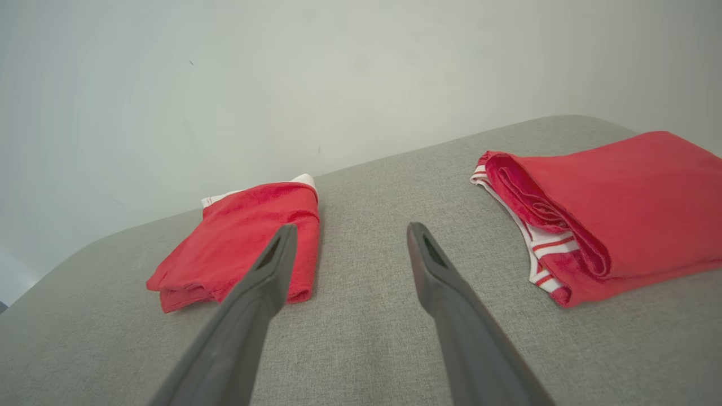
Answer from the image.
<question>Estimate how far from the lens point (108, 164) is. Give it in millimeters. Answer in a sentence.</question>
<answer>Point (108, 164) is at a depth of 654 mm.</answer>
<question>Can you tell how far point (391, 345) is from the camera (millimeters)? Answer in a sentence.</question>
<answer>The photo places point (391, 345) at a depth of 195 mm.</answer>
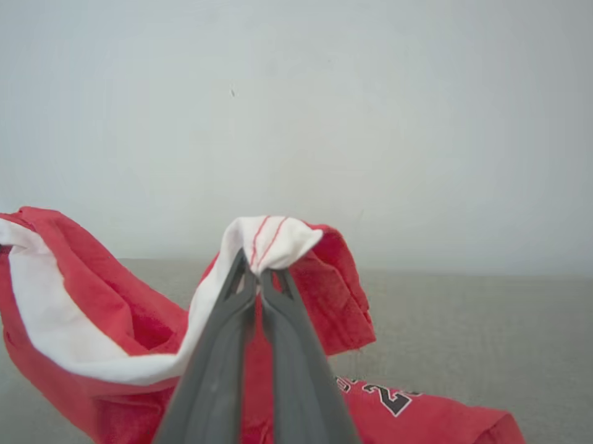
<question>Estimate how far from the lens point (456, 134) is. Give it in millimeters. Answer in a sentence.</question>
<answer>Point (456, 134) is at a depth of 442 mm.</answer>
<question>Can you tell how far point (264, 180) is from the camera (millimeters)? Answer in a sentence.</question>
<answer>The photo places point (264, 180) at a depth of 548 mm.</answer>
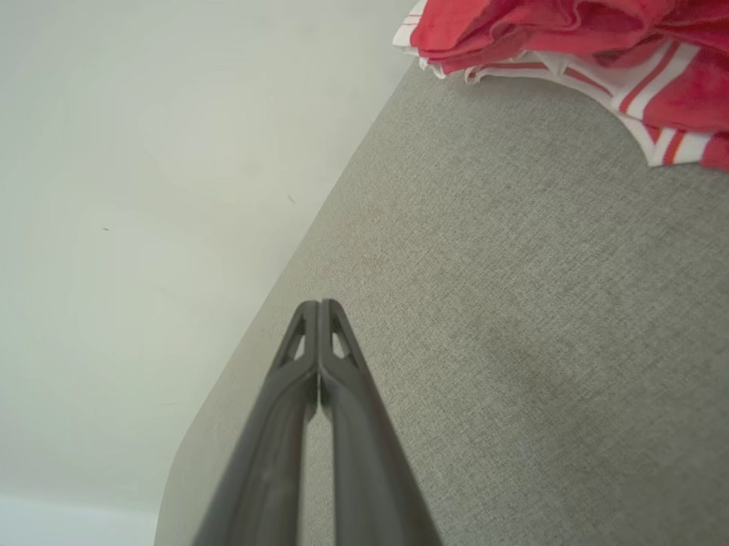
<question>Estimate how far from the lens point (687, 487) is. Give it in millimeters. Answer in a sentence.</question>
<answer>Point (687, 487) is at a depth of 112 mm.</answer>
<question>Can you tell how far point (596, 478) is from the camera (millimeters)? Answer in a sentence.</question>
<answer>The photo places point (596, 478) at a depth of 130 mm.</answer>
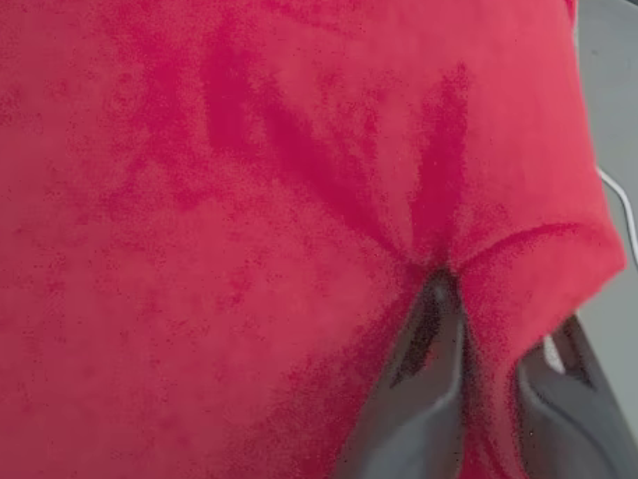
<question>Estimate how far from the lens point (112, 148) is. Give it in millimeters. Answer in a sentence.</question>
<answer>Point (112, 148) is at a depth of 141 mm.</answer>
<question>Can you tell how far point (226, 323) is from the camera (millimeters)? Answer in a sentence.</question>
<answer>The photo places point (226, 323) at a depth of 134 mm.</answer>
